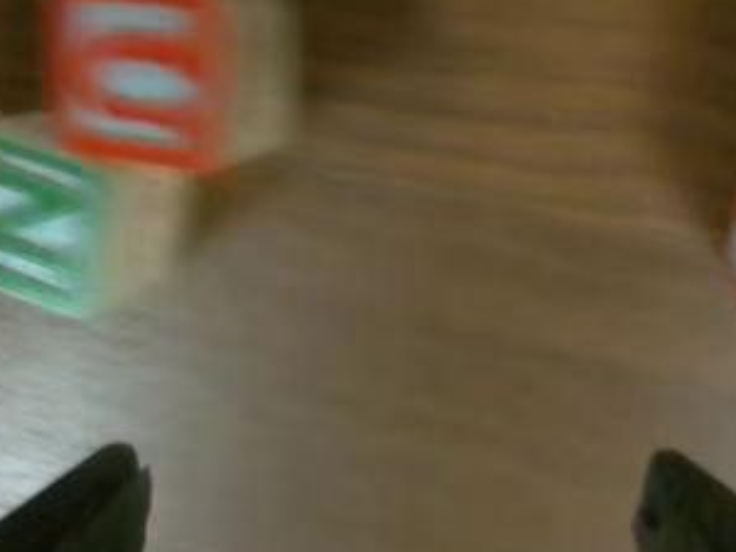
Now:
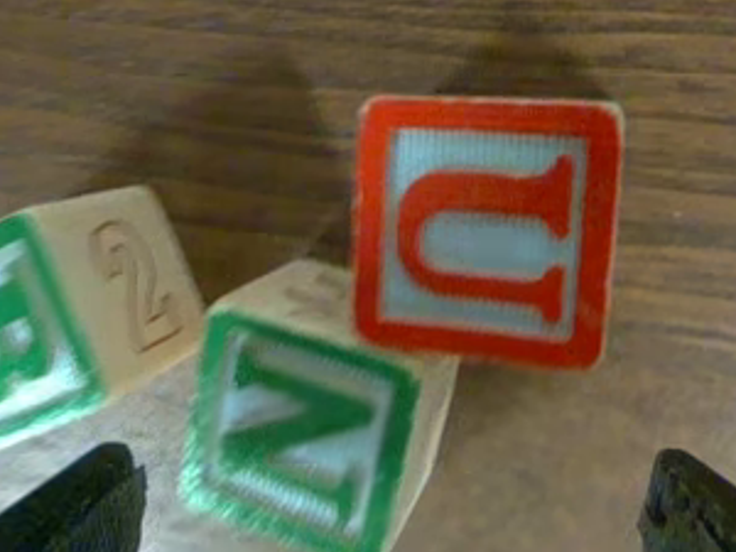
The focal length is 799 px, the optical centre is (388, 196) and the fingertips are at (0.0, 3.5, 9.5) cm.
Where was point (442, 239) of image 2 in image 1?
[114, 80]
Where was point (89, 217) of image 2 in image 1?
out of view
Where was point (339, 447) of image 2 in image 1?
[58, 228]
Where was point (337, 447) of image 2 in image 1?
[56, 228]
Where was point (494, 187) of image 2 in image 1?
[146, 44]
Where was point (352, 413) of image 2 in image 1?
[66, 204]
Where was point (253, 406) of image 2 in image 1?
out of view
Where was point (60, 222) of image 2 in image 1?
out of view
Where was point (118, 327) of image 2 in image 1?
out of view
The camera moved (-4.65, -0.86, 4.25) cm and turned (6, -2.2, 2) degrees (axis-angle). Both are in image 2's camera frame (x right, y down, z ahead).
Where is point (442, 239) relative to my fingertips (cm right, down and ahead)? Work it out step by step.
Same point in image 1: (114, 80)
Lens distortion: small
Without the rotation = (114, 80) rotated by (-6, 2.2, -2) degrees = (148, 174)
Disparity in x = 148 - 442 = -294 px
Pixels from centre = 148 - 388 = -240 px
Depth = (focal length * move right - pixels from centre * move ahead) / disparity = (799 * (-4.65) - (-240) * 4.25) / (-294) = (-3715.35 - (-1020)) / (-294) = -2695.35 / (-294) = 9.2 cm
Right of the camera = (x - centre x) * depth / focal length = (442 - 388) * 9.2 / 799 = 0.6 cm
Down from the camera = (y - centre y) * depth / focal length = (239 - 196) * 9.2 / 799 = 0.5 cm
From the fingertips = (right, down, depth) - fingertips = (0.6, 0.5, 9.2) - (0.0, 3.5, 9.5) = (0.6, -3.0, -0.3) cm
Is that point where the fingertips would close? no
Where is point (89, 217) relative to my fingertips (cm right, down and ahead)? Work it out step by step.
Same point in image 1: out of view, so can't triangulate
Estimated depth ≈ 11.8 cm
Right of the camera = (x - centre x) * depth / focal length = (89 - 388) * 11.8 / 799 = -4.4 cm
Down from the camera = (y - centre y) * depth / focal length = (217 - 196) * 11.8 / 799 = 0.3 cm
From the fingertips = (right, down, depth) - fingertips = (-4.4, 0.3, 11.8) - (0.0, 3.5, 9.5) = (-4.4, -3.2, 2.3) cm
Is that point where the fingertips would close? no
